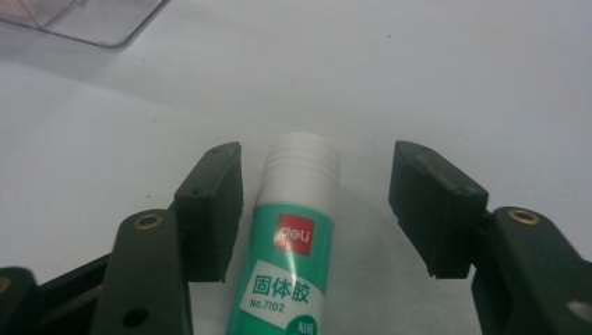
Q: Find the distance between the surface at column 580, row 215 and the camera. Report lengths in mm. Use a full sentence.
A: The surface at column 580, row 215 appears at a camera distance of 118 millimetres.
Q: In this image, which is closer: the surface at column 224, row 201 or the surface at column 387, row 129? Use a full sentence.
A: Of the surface at column 224, row 201 and the surface at column 387, row 129, the shallower in depth is the surface at column 224, row 201.
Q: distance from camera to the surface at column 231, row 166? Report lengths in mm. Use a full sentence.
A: The depth of the surface at column 231, row 166 is 83 millimetres.
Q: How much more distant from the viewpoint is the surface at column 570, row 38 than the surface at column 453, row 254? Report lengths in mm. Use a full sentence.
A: The depth gap between the surface at column 453, row 254 and the farther surface at column 570, row 38 is 104 millimetres.
